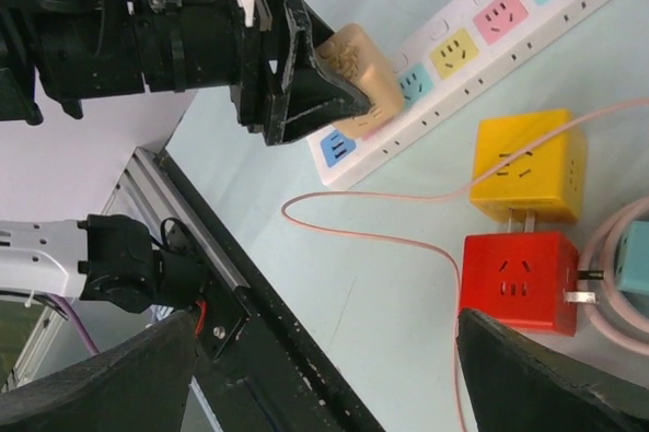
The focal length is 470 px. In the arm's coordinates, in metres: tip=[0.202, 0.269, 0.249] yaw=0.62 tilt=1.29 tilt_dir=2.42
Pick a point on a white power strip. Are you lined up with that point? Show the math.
White power strip: pixel (483, 35)
Where the gripper would land if lowered vertically: (539, 373)
Error right in the picture ≈ 0.005 m, after correcting for the viewing angle (in raw pixels, the point is left of the landing spot)
Error up in the picture ≈ 0.255 m
Picture right, in the arm's axes = (cos(yaw), sin(yaw)) = (cos(0.62), sin(0.62)) = (0.814, 0.581)
Picture up, in the arm's axes = (-sin(yaw), cos(yaw)) = (-0.581, 0.814)
Move = error right × picture right + error up × picture up = 0.005 × (0.814, 0.581) + 0.255 × (-0.581, 0.814) = (-0.144, 0.210) m
New position = tip + move = (0.202, 0.269) + (-0.144, 0.210) = (0.058, 0.479) m
Length of the move = √((-0.144)² + 0.210²) = 0.255 m
Lined up (within 0.02 m)? 0.255 ≥ 0.02, so no
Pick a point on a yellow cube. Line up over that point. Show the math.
Yellow cube: pixel (537, 185)
Where the gripper would land if lowered vertically: (539, 373)
Error right in the picture ≈ 0.031 m
Error up in the picture ≈ 0.107 m
Picture right, in the arm's axes = (cos(yaw), sin(yaw)) = (cos(0.62), sin(0.62)) = (0.814, 0.581)
Picture up, in the arm's axes = (-sin(yaw), cos(yaw)) = (-0.581, 0.814)
Move = error right × picture right + error up × picture up = 0.031 × (0.814, 0.581) + 0.107 × (-0.581, 0.814) = (-0.037, 0.105) m
New position = tip + move = (0.202, 0.269) + (-0.037, 0.105) = (0.165, 0.374) m
Length of the move = √((-0.037)² + 0.105²) = 0.111 m
Lined up before moving (within 0.02 m)? 0.111 ≥ 0.02, so no
